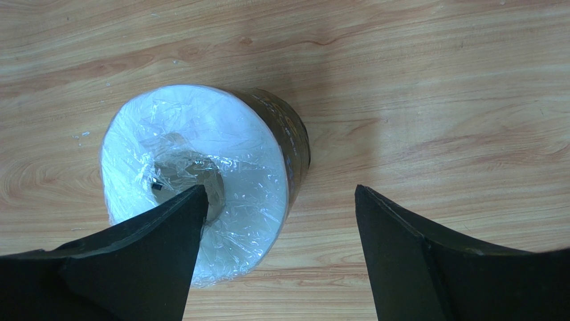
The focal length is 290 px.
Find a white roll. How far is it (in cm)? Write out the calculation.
Pixel: (189, 137)
Edge pixels: (115, 115), (275, 238)
Size in pixels = √((275 − 115)² + (238 − 115)²) = 202 px
Real size ≈ 9.8 cm
Depth = focal length × real size ÷ size in pixels = 290 × 9.8 ÷ 202 = 14.1 cm
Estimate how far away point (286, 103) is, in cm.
22.0
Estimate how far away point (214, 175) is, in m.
0.132
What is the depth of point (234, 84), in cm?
23.0
